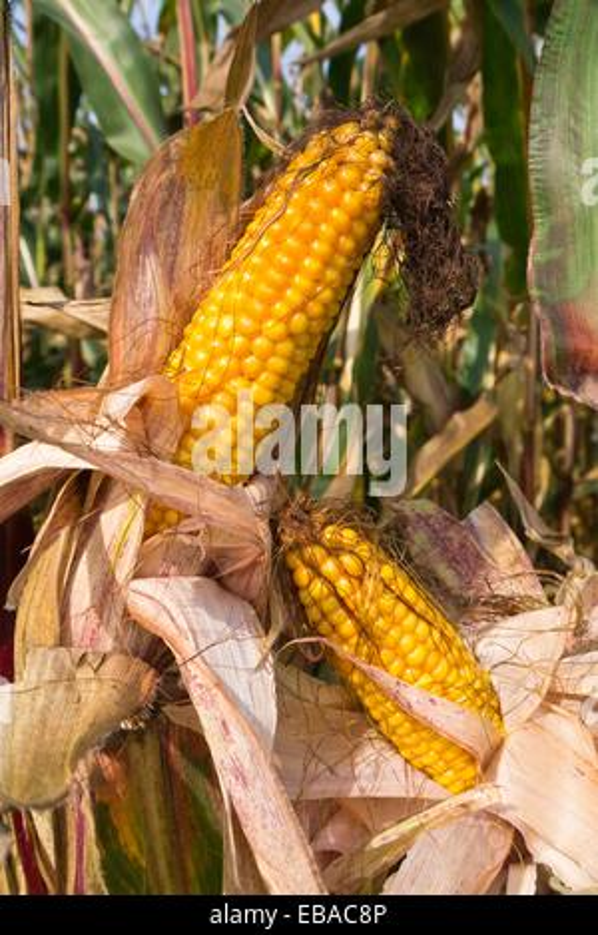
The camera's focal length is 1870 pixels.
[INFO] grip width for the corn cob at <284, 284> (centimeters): 4.5
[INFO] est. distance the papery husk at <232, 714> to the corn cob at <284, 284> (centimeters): 16.5
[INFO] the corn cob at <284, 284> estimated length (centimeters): 18.4
